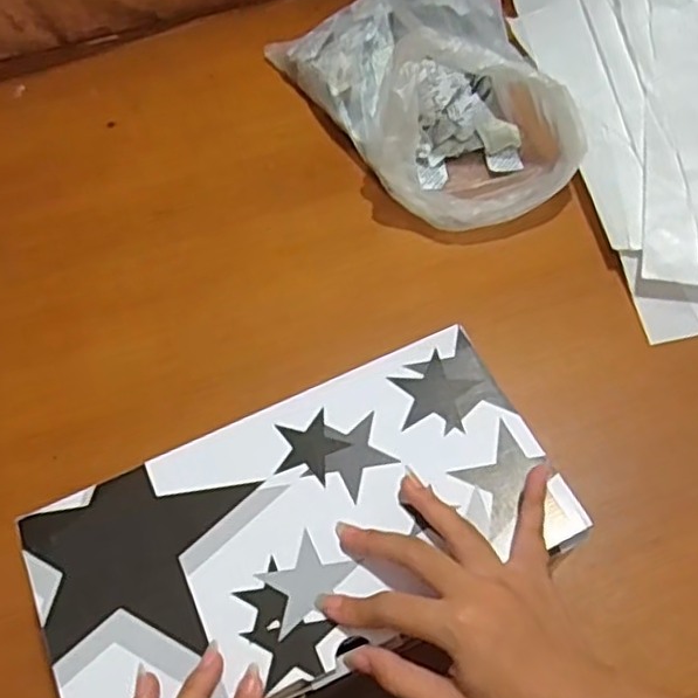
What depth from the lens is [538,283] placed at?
575 mm

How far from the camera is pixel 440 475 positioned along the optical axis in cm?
40.5

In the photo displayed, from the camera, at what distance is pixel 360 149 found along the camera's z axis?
24.87 inches

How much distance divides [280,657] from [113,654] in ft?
0.28

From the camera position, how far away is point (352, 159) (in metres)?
0.64

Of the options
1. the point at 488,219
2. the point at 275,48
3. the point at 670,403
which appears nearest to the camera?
the point at 670,403

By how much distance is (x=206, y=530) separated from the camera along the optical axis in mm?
402

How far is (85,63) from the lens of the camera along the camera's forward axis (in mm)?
721

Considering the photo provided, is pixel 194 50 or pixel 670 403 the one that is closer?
pixel 670 403

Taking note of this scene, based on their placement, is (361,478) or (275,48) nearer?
(361,478)

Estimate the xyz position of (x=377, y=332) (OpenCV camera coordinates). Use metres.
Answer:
(0.021, -0.012, 0.562)

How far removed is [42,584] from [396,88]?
0.42 meters

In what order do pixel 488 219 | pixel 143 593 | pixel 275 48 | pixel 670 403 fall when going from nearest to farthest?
1. pixel 143 593
2. pixel 670 403
3. pixel 488 219
4. pixel 275 48

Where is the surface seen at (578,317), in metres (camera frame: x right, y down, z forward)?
(0.175, -0.024, 0.563)

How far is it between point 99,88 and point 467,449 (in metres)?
0.51

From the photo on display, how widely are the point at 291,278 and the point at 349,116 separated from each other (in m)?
0.15

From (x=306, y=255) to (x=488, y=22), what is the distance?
257 millimetres

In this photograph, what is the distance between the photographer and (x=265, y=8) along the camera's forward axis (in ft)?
2.41

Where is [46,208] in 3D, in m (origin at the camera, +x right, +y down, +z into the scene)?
(-0.257, -0.119, 0.634)

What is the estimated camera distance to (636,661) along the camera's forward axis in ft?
1.46

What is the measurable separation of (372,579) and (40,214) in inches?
17.22

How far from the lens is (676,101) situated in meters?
0.63
